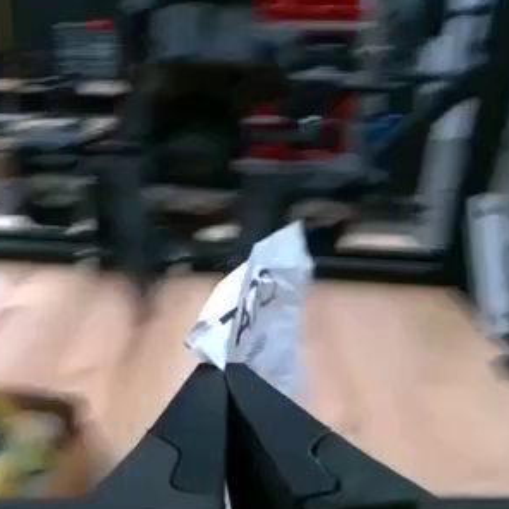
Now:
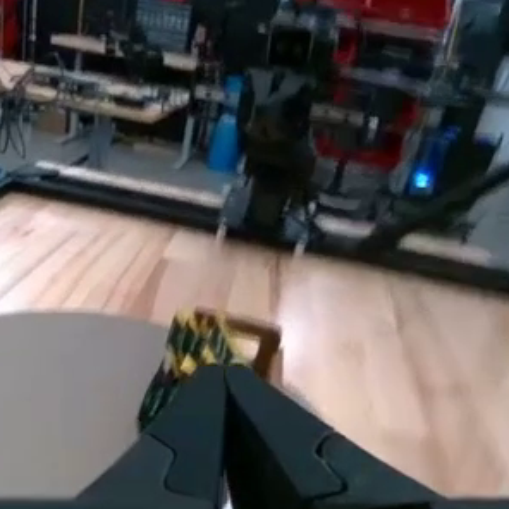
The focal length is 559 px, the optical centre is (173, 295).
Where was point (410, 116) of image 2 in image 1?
[343, 107]
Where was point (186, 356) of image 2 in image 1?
out of view
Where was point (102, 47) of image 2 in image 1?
[21, 85]
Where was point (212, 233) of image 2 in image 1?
[76, 267]
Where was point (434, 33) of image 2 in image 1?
[357, 26]
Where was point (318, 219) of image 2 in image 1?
[201, 233]
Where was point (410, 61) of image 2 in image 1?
[337, 55]
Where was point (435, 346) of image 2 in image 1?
[328, 366]
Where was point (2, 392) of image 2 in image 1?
out of view
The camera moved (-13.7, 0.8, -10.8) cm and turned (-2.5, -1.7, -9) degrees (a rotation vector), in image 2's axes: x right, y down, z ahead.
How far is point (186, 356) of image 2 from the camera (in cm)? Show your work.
Same point in image 1: out of view, so can't triangulate
Depth ≈ 36.3 cm
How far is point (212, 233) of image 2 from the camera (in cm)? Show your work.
Same point in image 1: (76, 267)
Lens distortion: small
With the camera's turn undone = (76, 267) rotated by (2.5, 1.7, 9) degrees = (100, 229)
Disparity in x = 100 − 212 = -112 px
Pixels from centre = 100 − 173 = -73 px
Depth = (focal length × move right − pixels from centre × move ahead) ÷ disparity = (559 × (-13.7) − (-73) × (-10.8)) ÷ (-112) = (-7658.3 − 788.4) ÷ (-112) = -8446.7 ÷ (-112) = 75.4 cm
